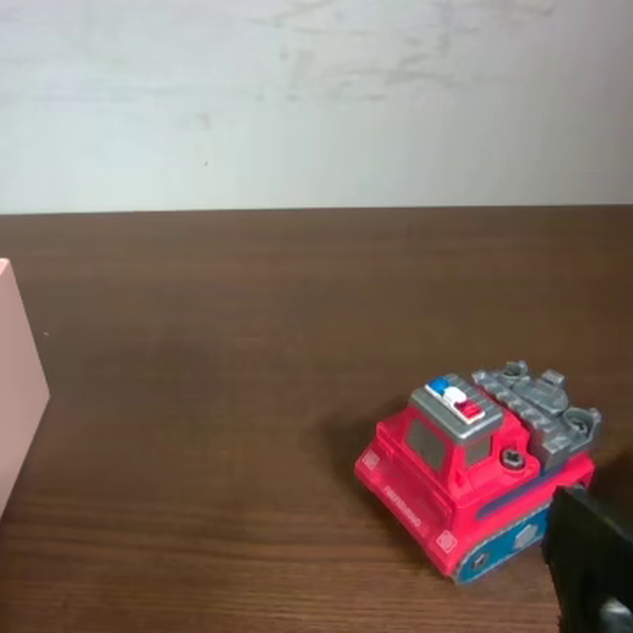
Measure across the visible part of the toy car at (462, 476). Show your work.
True size ≈ 10.1 cm
Edge pixels: (406, 526), (564, 389)
Size in pixels = √((564 - 406)² + (526 - 389)²) = 209 px
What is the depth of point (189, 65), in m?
0.548
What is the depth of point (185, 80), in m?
0.555
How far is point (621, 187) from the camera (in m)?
0.576
